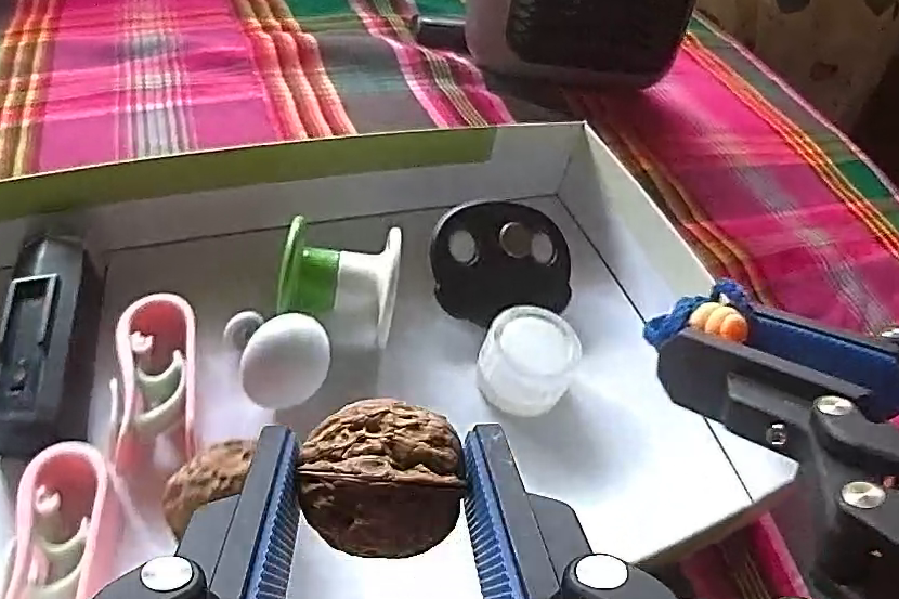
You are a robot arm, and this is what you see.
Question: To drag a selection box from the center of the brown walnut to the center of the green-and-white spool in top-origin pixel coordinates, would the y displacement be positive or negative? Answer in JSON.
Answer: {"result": "negative"}

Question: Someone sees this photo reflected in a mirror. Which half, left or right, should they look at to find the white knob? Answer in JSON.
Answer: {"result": "right"}

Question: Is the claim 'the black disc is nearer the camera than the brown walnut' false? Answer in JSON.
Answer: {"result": "yes"}

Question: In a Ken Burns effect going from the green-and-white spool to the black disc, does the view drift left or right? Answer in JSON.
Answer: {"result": "right"}

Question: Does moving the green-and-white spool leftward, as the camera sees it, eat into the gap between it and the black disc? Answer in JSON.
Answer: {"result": "no"}

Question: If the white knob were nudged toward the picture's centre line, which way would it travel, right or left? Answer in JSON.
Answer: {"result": "right"}

